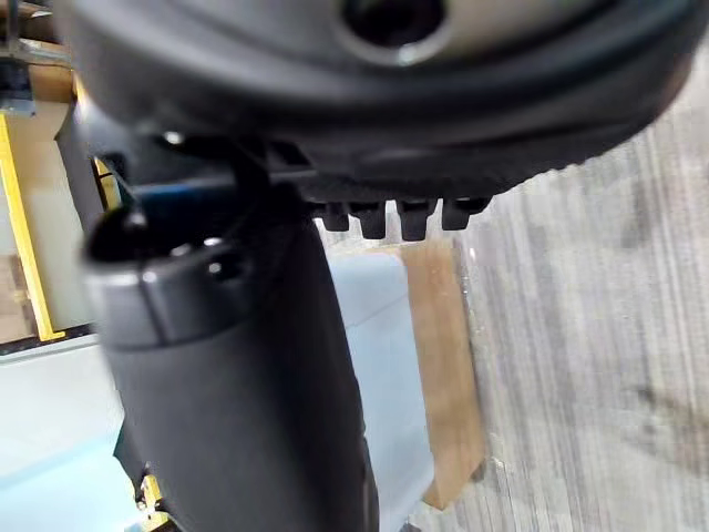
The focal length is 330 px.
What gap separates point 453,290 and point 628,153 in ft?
1.271

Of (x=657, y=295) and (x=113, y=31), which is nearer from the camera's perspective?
(x=113, y=31)

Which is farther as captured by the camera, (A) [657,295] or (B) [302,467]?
(A) [657,295]

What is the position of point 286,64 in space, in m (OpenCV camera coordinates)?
(-0.010, -0.027, 0.044)

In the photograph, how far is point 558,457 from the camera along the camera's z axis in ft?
2.379

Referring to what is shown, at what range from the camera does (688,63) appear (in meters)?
0.052

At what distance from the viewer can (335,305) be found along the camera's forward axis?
0.253ft

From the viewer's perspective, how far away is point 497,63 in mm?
45

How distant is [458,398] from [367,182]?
2.572 ft

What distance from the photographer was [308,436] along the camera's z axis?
64 mm

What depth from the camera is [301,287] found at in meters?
0.062

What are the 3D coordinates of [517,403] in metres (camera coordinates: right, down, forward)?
(0.353, 0.301, 0.762)

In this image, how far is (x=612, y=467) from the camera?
0.660 meters

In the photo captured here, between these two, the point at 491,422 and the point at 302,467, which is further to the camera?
the point at 491,422

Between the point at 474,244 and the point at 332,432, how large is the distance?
72.2 centimetres

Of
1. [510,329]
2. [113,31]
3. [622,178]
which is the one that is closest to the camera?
[113,31]

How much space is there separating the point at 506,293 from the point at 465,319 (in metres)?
0.113

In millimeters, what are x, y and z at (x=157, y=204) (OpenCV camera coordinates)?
(-35, -12, 58)

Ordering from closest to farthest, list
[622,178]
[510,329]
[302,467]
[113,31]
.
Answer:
[113,31], [302,467], [622,178], [510,329]

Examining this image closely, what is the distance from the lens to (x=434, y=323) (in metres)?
0.713

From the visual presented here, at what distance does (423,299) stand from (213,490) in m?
0.653

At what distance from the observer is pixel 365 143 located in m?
0.053

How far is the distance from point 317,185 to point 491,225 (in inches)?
27.67
